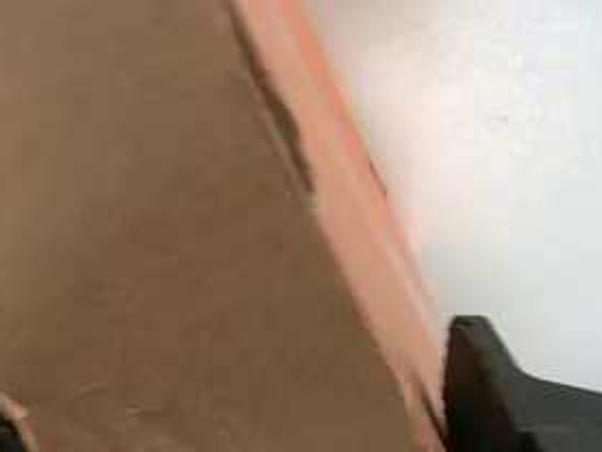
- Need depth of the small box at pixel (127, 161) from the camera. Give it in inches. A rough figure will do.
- Close to 4 inches.
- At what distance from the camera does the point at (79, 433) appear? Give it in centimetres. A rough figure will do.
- Around 12 centimetres.
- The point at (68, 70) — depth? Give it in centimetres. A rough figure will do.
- The camera is 11 centimetres from the point at (68, 70).
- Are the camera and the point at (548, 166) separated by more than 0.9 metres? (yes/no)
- no
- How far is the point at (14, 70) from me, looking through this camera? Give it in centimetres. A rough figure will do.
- About 11 centimetres from the camera.
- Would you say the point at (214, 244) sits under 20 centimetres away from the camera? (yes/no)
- yes
